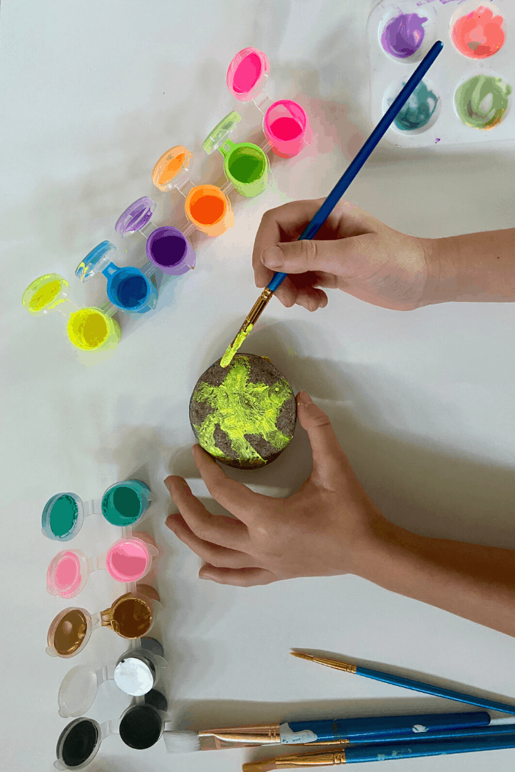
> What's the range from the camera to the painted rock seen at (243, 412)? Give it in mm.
299 millimeters
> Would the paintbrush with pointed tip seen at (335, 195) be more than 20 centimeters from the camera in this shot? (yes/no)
Yes
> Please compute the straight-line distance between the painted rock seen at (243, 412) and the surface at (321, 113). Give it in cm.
15.7 centimeters
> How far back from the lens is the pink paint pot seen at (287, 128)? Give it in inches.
12.3 inches
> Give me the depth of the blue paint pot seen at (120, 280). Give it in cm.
31.4 centimeters
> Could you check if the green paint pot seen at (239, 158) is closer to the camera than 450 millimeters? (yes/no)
Yes
